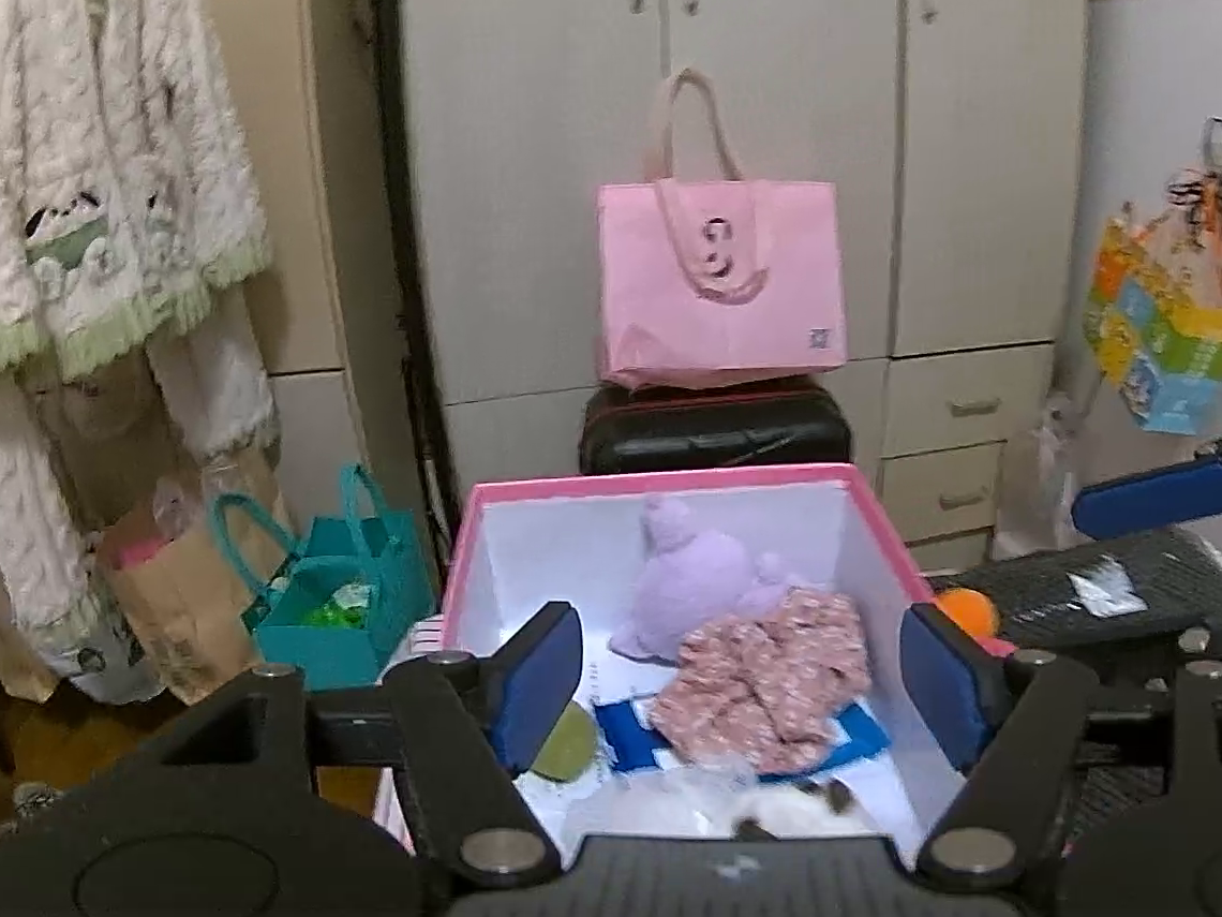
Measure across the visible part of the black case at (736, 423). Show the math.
Actual span ≈ 34.2 cm
Opposite edges: (584, 431), (844, 418)
Span in the image = √((844 - 584)² + (431 - 418)²) = 260 px
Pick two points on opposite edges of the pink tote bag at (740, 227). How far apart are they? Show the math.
Actual span ≈ 31.2 cm
Opposite edges: (599, 230), (836, 226)
Span in the image = √((836 - 599)² + (230 - 226)²) = 237 px
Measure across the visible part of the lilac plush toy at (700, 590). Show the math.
Actual span ≈ 7.2 cm
Opposite edges: (641, 575), (773, 610)
Span in the image = √((773 - 641)² + (610 - 575)²) = 137 px
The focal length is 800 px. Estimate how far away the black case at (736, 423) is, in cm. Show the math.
Depth = focal length · actual span / span in the image = 800 · 34.2 / 260 = 105.2 cm
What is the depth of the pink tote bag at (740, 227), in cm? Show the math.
Depth = focal length · actual span / span in the image = 800 · 31.2 / 237 = 105.3 cm
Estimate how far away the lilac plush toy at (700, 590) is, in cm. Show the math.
Depth = focal length · actual span / span in the image = 800 · 7.2 / 137 = 42.0 cm
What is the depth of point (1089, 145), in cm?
121.2
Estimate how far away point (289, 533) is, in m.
1.08
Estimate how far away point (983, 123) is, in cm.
113.7
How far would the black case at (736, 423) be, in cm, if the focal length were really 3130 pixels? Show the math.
Depth = focal length · actual span / span in the image = 3130 · 34.2 / 260 = 411.7 cm
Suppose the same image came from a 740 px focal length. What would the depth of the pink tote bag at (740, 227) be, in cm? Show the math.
Depth = focal length · actual span / span in the image = 740 · 31.2 / 237 = 97.4 cm
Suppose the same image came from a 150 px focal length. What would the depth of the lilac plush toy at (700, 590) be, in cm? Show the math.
Depth = focal length · actual span / span in the image = 150 · 7.2 / 137 = 7.9 cm
